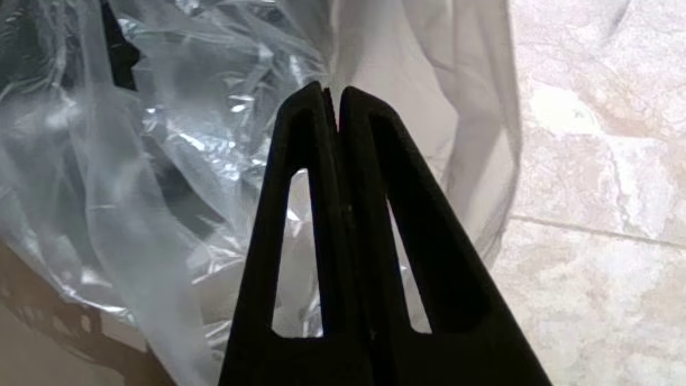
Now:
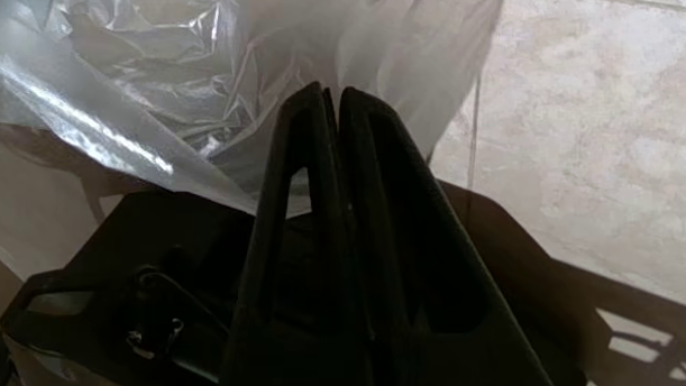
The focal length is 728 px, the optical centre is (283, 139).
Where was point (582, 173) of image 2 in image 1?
[588, 385]
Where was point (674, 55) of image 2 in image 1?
[651, 280]
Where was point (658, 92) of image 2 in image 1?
[643, 312]
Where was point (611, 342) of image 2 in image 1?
out of view
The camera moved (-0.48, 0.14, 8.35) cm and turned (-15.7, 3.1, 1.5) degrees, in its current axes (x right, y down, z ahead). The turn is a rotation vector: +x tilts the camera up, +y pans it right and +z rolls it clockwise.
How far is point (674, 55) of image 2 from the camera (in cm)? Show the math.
In image 1: (651, 280)
Lens distortion: small
Corrected for the turn = (651, 280) rotated by (15.7, -3.1, -1.5) degrees = (599, 69)
Shift in x = 599 - 674 = -75 px
Pixels from centre = 599 - 283 = 316 px
Depth = (focal length * move right - pixels from centre * move ahead) / shift = (728 * (-0.48) - 316 * 8.35) / (-75) = (-349.44 - 2638.6) / (-75) = -2988.04 / (-75) = 39.8 cm
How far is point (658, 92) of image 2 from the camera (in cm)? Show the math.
In image 1: (643, 312)
Lens distortion: small
Corrected for the turn = (643, 312) rotated by (15.7, -3.1, -1.5) degrees = (589, 99)
Shift in x = 589 - 658 = -69 px
Pixels from centre = 589 - 283 = 306 px
Depth = (focal length * move right - pixels from centre * move ahead) / shift = (728 * (-0.48) - 306 * 8.35) / (-69) = (-349.44 - 2555.1) / (-69) = -2904.54 / (-69) = 42.1 cm
